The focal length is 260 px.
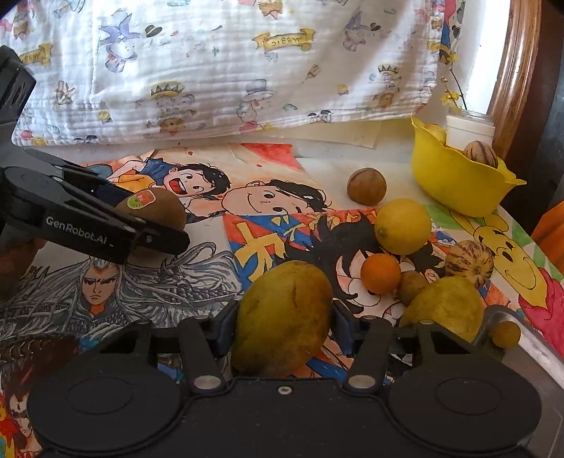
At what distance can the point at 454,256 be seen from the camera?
0.208 m

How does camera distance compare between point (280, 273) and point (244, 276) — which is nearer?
point (280, 273)

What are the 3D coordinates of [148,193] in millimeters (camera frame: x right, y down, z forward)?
(-99, -36, 171)

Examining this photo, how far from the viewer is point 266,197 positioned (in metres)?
0.285

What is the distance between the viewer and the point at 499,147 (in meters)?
0.363

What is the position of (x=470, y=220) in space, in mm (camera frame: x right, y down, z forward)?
(300, -37, 350)

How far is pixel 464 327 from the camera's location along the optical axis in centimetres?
13.4

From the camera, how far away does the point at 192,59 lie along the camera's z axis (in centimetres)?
21.4

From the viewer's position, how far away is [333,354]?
15.6 cm

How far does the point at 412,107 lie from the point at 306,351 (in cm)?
42.8

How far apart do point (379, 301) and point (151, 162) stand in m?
0.304

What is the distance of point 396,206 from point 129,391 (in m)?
0.241

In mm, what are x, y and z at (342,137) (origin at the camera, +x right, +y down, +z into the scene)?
(91, -168, 391)

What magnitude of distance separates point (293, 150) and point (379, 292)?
0.261 m

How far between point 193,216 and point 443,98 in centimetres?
44.3

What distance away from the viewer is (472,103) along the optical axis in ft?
1.287

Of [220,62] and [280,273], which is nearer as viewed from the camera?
[280,273]

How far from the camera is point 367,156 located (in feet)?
1.402

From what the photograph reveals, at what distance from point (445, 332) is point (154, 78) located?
31.1 centimetres

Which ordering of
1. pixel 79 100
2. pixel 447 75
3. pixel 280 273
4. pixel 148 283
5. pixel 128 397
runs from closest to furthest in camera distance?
pixel 128 397 < pixel 280 273 < pixel 148 283 < pixel 79 100 < pixel 447 75

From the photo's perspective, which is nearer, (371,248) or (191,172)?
(371,248)

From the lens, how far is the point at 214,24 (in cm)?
19.3

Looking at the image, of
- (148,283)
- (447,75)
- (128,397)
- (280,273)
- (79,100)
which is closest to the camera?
(128,397)
